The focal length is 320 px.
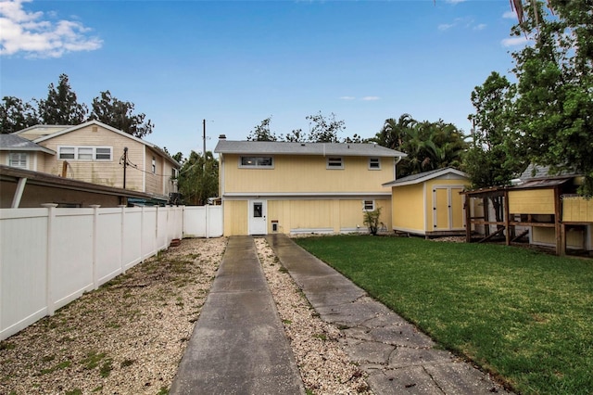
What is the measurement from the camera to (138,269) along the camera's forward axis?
788 cm

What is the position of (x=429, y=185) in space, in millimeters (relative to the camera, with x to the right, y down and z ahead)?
(5894, -513, 14023)

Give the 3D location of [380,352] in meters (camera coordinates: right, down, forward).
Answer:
(0.83, 1.54, 3.13)

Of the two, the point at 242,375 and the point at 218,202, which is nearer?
the point at 242,375

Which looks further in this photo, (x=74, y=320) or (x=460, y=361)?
(x=74, y=320)

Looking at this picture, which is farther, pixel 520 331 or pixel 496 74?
pixel 496 74

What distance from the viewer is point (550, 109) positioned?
761 centimetres

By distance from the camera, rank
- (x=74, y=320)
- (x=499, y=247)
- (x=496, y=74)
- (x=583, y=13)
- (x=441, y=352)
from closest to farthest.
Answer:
(x=441, y=352) → (x=74, y=320) → (x=583, y=13) → (x=499, y=247) → (x=496, y=74)

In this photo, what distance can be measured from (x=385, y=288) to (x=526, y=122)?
6235 millimetres

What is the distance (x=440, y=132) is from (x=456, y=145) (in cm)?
173

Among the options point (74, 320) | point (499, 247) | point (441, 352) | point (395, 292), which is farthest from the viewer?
point (499, 247)

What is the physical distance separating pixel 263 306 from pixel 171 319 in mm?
1283

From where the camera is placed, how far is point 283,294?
5.43m

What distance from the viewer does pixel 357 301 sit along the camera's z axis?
4848 mm

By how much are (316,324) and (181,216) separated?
41.0 feet

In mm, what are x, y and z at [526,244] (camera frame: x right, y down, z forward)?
(8314, 1690, 11422)

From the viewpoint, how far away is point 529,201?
10.0 metres

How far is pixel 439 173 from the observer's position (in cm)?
1391

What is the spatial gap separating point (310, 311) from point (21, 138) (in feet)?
61.1

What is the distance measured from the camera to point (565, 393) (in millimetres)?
2324

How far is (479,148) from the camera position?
14109 mm

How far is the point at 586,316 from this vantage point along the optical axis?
12.9 ft

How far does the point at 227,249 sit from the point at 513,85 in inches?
423
